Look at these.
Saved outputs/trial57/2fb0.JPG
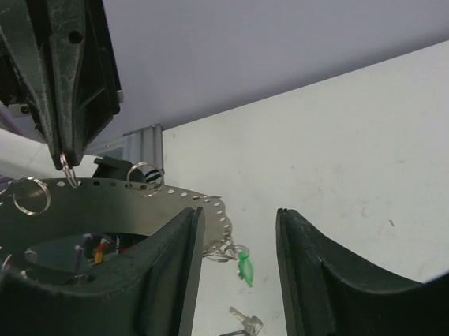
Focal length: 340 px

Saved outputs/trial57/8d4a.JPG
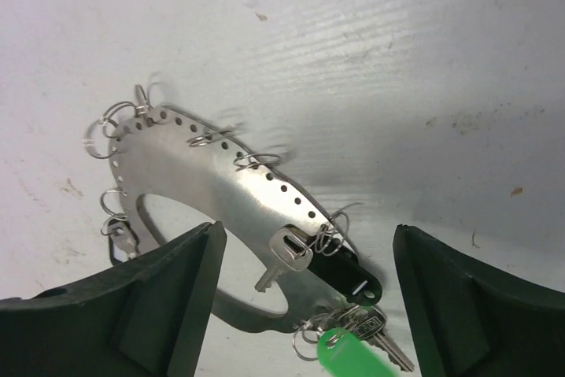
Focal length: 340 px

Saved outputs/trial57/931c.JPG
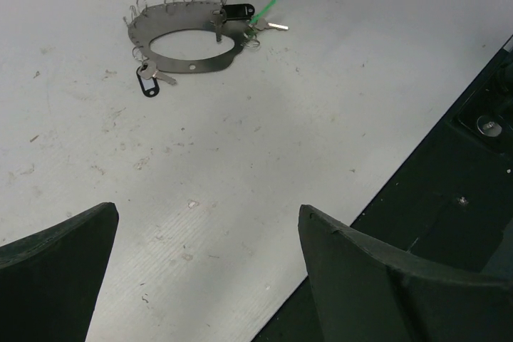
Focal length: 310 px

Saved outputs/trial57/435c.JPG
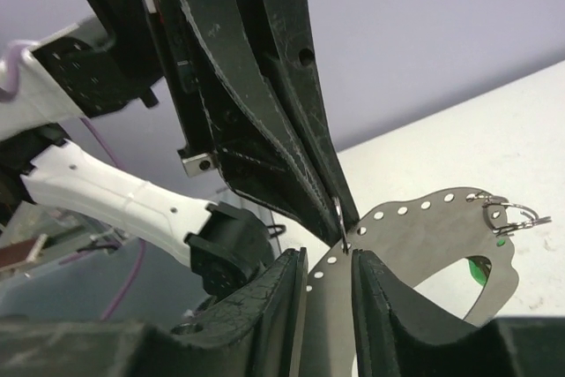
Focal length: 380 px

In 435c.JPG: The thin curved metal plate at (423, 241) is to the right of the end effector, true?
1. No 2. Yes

2

